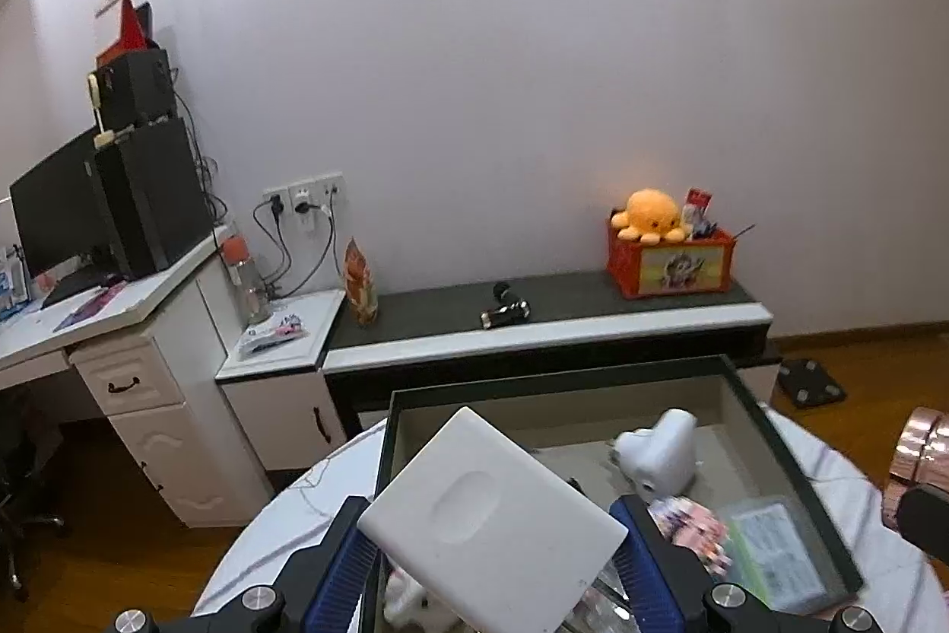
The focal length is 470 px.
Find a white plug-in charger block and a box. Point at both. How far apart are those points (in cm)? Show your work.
White plug-in charger block: at (476, 519), depth ≈ 10.1 cm
Box: at (569, 419), depth ≈ 38.5 cm
Gap in the image plane ≈ 6.9 cm
Depth gap = 38.5 - 10.1 = 28.4 cm
Distance = sqrt(gap in the image plane^2 + depth gap^2) = sqrt(6.9^2 + 28.4^2) = 29.2 cm
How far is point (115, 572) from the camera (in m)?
1.06
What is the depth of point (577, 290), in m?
1.29
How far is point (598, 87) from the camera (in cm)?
107.4
